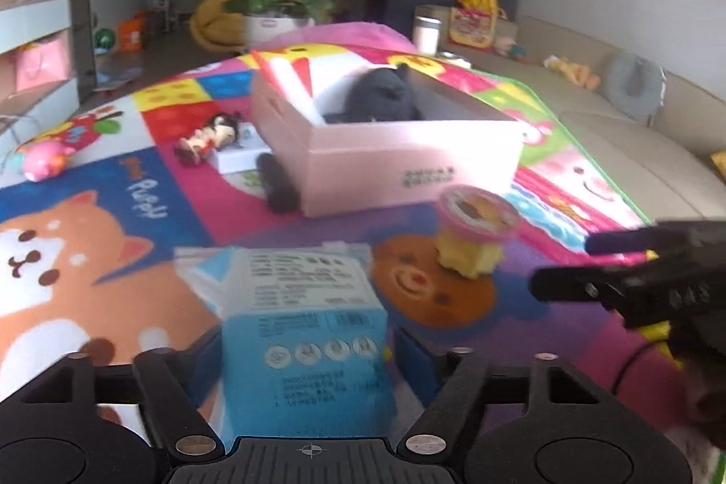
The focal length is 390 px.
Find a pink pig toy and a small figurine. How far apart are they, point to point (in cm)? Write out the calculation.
Pink pig toy: pixel (41, 160), depth ≈ 29.7 cm
Small figurine: pixel (220, 132), depth ≈ 33.0 cm
Difference in the image plane ≈ 17.3 cm
Depth difference = 33.0 - 29.7 = 3.3 cm
Distance = sqrt(difference in the image plane^2 + depth difference^2) = sqrt(17.3^2 + 3.3^2) = 17.6 cm
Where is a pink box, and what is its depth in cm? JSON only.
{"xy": [342, 167], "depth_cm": 26.0}
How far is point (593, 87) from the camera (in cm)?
134.7
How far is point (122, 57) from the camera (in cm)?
315.2
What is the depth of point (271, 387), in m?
0.115
